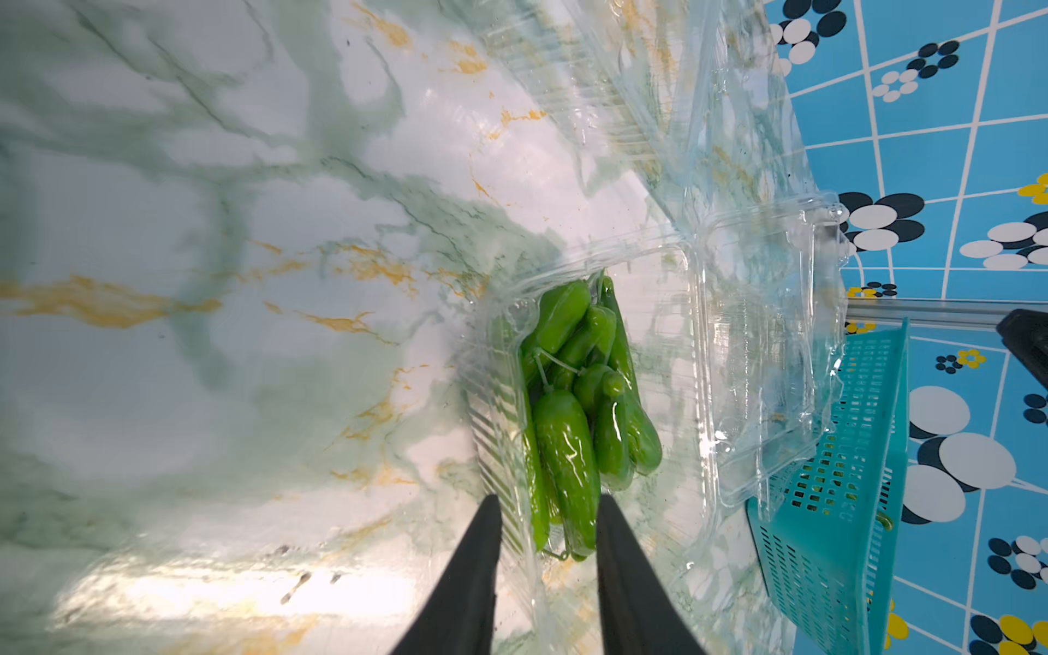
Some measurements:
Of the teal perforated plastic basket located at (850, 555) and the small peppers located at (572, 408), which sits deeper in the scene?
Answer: teal perforated plastic basket
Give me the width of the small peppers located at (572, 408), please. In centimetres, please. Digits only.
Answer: 2.1
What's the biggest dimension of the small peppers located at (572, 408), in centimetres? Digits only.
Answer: 7.0
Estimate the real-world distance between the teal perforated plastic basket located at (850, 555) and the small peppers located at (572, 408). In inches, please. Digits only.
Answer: 12.6
